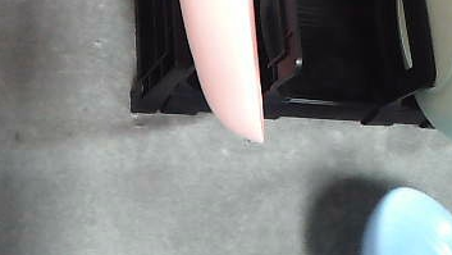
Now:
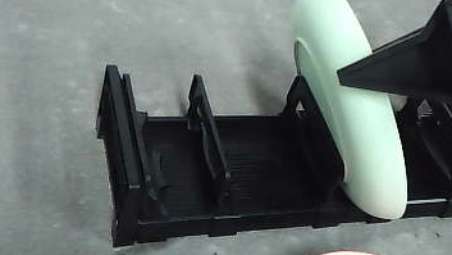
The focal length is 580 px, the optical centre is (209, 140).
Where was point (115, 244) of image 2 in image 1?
[134, 109]
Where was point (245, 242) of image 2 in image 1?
[283, 130]
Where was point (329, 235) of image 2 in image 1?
[377, 135]
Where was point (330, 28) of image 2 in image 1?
out of view
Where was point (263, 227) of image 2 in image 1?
[308, 115]
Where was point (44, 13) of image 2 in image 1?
out of view
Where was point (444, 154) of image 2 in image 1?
out of view
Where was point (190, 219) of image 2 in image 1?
hidden
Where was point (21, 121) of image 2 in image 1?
out of view
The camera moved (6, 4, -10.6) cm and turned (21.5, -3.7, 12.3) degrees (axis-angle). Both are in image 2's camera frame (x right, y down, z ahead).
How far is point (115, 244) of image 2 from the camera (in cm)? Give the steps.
In image 1: (134, 109)
Lens distortion: small
Corrected for the turn = (134, 109) rotated by (-21.5, 3.7, -12.3) degrees = (188, 345)
Disparity in y = 345 - 244 = 101 px
Pixels from centre = 345 - 140 = 205 px
Depth = (focal length * move down - pixels from centre * move ahead) / disparity = (580 * 4 - 205 * (-10.6)) / 101 = (2320 - (-2173)) / 101 = 4493 / 101 = 44.5 cm
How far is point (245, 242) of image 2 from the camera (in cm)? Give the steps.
In image 1: (283, 130)
Lens distortion: small
Corrected for the turn = (283, 130) rotated by (-21.5, 3.7, -12.3) degrees = (348, 335)
Disparity in x = 348 - 245 = 103 px
Pixels from centre = 348 - 209 = 139 px
Depth = (focal length * move right - pixels from centre * move ahead) / disparity = (580 * 6 - 139 * (-10.6)) / 103 = (3480 - (-1473.4)) / 103 = 4953.4 / 103 = 48.1 cm
